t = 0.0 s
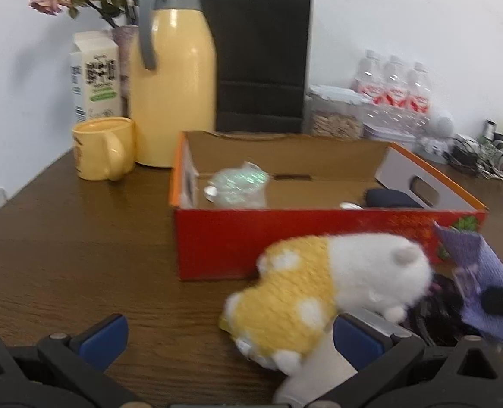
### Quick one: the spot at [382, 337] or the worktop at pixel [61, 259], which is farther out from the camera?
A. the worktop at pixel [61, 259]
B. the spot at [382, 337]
A

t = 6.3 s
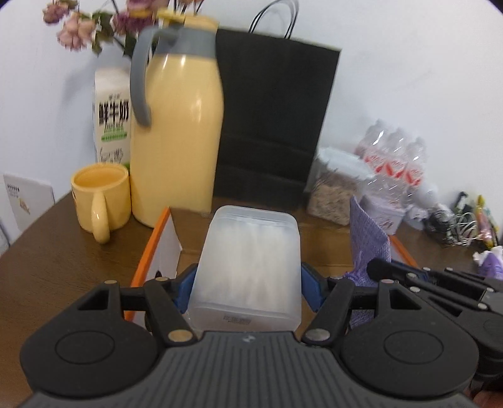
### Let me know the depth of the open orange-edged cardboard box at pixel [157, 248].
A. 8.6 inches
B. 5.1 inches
A

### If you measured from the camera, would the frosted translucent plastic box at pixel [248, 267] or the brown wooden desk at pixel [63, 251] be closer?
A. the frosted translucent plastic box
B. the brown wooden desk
A

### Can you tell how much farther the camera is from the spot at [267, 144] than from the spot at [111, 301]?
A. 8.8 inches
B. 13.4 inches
B

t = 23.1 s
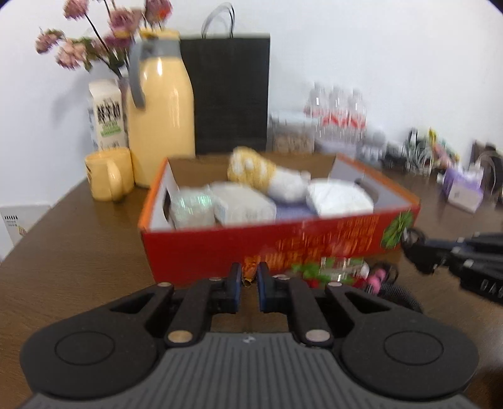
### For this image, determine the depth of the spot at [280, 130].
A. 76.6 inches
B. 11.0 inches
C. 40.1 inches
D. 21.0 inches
D

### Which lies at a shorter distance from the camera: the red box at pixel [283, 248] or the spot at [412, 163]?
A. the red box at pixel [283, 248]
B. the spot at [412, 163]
A

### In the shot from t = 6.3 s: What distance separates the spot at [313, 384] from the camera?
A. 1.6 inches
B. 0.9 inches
A

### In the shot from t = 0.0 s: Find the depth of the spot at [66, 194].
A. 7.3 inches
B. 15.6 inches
B

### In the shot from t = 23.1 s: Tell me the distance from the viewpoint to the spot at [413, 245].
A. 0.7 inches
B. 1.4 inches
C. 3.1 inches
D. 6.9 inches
D

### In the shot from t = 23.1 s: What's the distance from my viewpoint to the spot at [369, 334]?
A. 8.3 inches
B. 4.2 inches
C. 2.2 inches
C

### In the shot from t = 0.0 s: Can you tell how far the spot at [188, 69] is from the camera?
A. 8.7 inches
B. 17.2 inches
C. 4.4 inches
B

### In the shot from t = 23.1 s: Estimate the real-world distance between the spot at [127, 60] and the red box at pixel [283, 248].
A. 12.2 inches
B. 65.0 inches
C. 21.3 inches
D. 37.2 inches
C

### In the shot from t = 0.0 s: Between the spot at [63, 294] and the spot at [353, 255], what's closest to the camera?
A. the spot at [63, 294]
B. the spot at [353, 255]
B

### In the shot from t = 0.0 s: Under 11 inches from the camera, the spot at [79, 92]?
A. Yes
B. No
B

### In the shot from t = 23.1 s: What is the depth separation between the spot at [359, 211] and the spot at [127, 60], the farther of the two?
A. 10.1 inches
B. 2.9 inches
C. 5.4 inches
C

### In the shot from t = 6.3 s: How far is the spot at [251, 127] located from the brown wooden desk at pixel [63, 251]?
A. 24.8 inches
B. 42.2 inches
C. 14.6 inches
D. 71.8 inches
C

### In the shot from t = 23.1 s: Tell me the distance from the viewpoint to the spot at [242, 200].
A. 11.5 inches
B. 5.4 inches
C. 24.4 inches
A

